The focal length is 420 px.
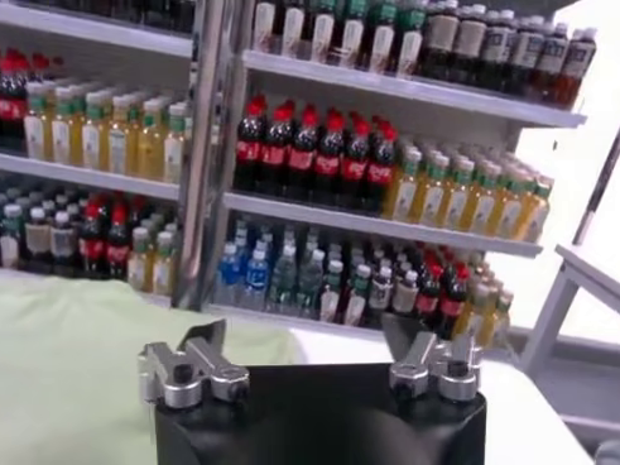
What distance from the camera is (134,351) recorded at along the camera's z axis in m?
0.359

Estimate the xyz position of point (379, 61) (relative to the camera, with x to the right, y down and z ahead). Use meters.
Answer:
(0.170, -0.423, 1.045)

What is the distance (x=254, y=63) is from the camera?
3.299 ft

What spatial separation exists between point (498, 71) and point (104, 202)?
1122mm

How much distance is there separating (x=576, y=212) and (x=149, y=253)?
164.2 centimetres

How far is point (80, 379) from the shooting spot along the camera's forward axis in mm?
318

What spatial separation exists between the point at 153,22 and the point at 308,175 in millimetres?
538

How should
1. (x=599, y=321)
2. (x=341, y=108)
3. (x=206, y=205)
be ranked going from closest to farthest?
(x=206, y=205) → (x=341, y=108) → (x=599, y=321)

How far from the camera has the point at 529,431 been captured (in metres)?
0.368

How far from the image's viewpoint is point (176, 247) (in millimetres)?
1063

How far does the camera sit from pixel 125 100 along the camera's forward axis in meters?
1.052

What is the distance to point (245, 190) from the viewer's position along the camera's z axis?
3.684 feet

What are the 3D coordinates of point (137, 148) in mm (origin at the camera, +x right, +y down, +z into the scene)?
(-456, -221, 1087)

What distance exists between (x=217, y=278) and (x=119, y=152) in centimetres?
42.1

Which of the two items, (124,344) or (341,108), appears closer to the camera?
(124,344)

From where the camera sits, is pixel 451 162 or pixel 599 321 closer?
pixel 451 162

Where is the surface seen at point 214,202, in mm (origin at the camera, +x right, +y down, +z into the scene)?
(-255, -78, 1100)

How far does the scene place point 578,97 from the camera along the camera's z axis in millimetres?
1107

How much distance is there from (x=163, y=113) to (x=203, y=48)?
0.816 ft

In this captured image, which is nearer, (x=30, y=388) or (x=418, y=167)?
(x=30, y=388)

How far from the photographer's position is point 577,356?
2.020 meters

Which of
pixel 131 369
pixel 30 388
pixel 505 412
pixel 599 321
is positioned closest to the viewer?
pixel 30 388

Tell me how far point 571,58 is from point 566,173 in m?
0.731
